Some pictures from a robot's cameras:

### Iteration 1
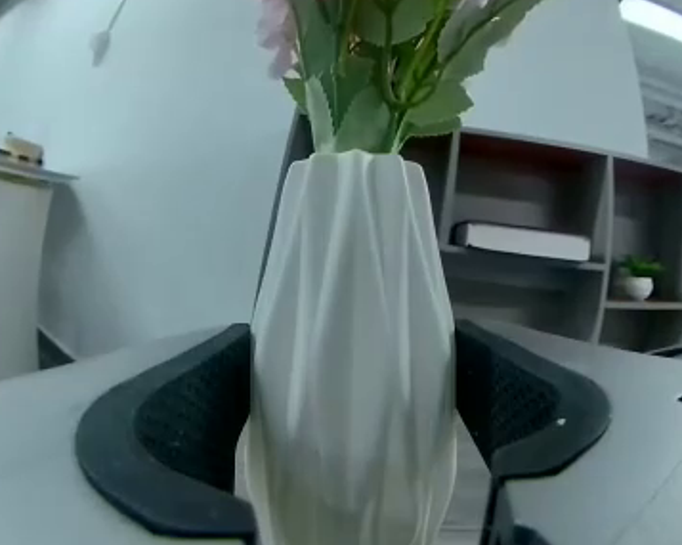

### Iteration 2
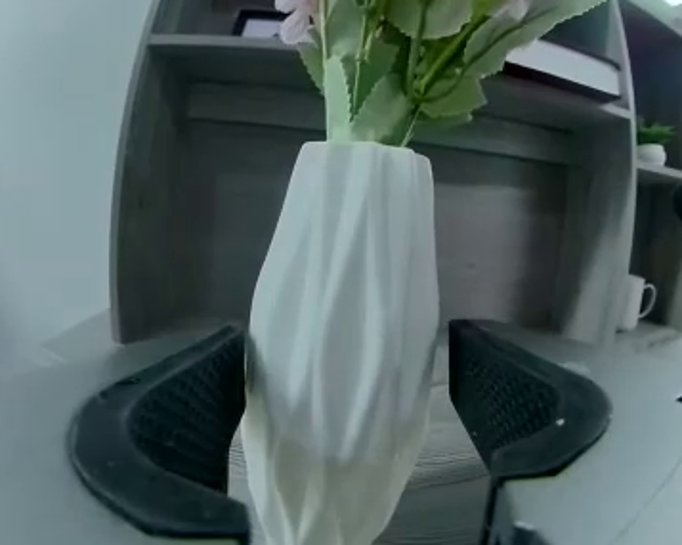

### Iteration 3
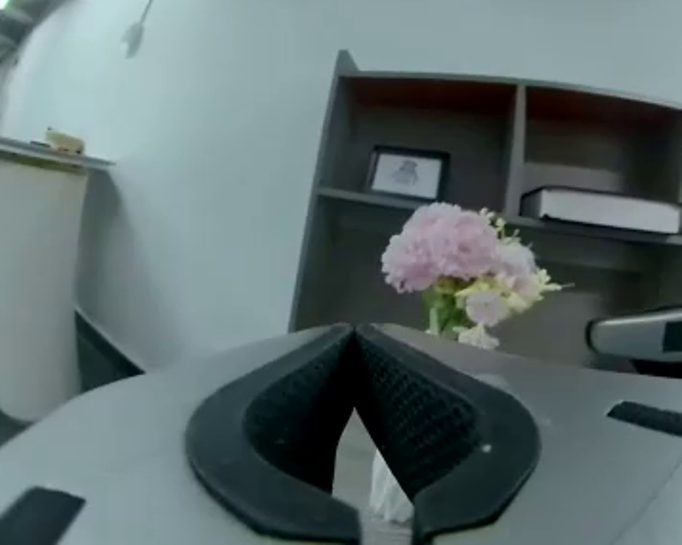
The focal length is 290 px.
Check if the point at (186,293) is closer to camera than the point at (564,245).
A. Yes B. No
B
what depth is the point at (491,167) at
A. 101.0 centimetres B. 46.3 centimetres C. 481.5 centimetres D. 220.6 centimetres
B
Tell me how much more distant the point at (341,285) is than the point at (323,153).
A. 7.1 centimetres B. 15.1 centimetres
B
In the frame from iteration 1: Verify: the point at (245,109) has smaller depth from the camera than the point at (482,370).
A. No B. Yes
A
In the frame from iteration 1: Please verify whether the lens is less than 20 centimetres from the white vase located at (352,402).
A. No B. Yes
B
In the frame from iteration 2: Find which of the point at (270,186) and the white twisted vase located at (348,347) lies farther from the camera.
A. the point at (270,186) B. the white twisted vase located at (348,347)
A
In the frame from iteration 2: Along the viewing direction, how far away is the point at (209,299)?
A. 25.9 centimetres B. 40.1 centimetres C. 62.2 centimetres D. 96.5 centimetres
B
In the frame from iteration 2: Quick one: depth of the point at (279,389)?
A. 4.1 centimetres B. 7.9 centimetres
B
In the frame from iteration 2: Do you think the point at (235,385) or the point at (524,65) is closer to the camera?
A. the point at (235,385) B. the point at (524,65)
A
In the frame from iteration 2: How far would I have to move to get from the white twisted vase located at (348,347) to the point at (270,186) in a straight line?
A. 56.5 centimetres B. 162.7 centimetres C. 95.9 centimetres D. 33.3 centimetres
D
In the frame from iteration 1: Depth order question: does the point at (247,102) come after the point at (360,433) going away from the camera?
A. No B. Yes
B
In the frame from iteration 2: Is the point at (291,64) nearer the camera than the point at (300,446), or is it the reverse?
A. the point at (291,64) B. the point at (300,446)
B
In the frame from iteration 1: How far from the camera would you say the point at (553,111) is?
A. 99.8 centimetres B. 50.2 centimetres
B
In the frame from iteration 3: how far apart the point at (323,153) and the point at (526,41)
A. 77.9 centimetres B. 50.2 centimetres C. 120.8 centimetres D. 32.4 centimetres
B
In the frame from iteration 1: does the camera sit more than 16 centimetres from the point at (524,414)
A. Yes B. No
B
